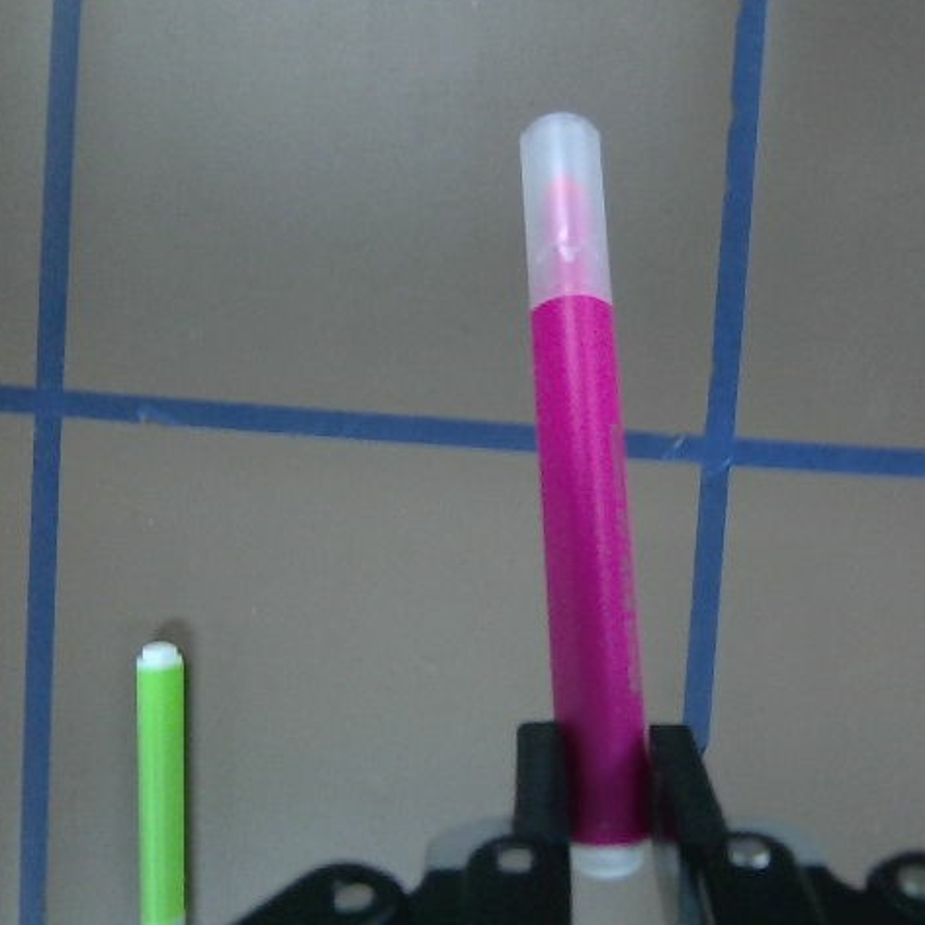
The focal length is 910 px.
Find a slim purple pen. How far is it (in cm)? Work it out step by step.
Location: (593, 616)
Endpoints: (543, 497), (625, 491)
Size in pixels = sqrt((625 - 543)^2 + (497 - 491)^2) = 82 px
True size ≈ 1.4 cm
Depth = focal length * true size / size in pixels = 910 * 1.4 / 82 = 15.5 cm
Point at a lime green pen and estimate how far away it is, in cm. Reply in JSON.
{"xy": [163, 671], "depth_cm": 31.7}
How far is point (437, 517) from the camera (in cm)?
32.4
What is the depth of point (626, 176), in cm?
31.6
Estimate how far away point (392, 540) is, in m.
0.325
